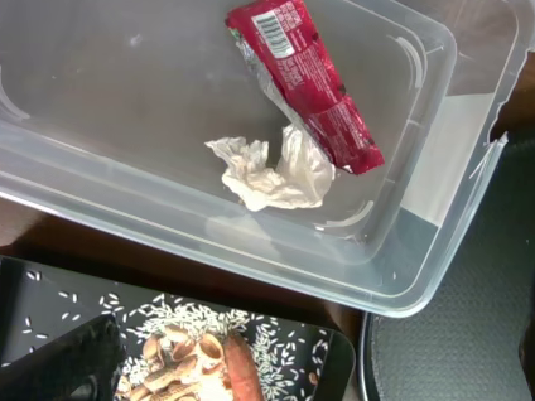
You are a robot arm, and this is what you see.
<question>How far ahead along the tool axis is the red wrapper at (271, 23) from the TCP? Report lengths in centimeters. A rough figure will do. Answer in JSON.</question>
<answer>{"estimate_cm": 22}</answer>
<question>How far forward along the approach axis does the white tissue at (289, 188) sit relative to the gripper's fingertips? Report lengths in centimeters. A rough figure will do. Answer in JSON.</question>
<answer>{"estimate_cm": 17}</answer>
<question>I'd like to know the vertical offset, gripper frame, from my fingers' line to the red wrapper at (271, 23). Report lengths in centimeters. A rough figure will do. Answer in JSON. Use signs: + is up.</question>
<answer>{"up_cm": 5}</answer>
